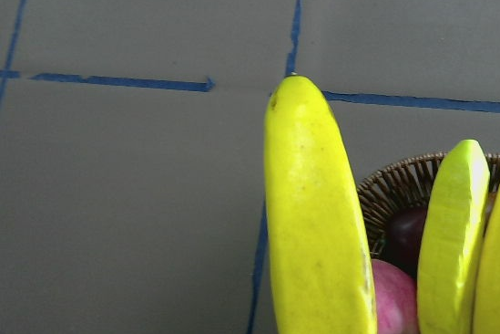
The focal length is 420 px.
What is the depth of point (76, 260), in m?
0.486
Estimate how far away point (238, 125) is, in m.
0.459
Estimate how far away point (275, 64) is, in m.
0.460
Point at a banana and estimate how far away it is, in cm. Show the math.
Location: (322, 287)
Edges: (267, 229), (363, 221)
Size in the image = √((363 - 267)² + (229 - 221)²) = 96 px
Actual size ≈ 3.5 cm
Distance = focal length × actual size / size in the image = 420 × 3.5 / 96 = 15.3 cm
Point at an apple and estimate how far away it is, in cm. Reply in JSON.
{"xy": [395, 287], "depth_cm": 31.2}
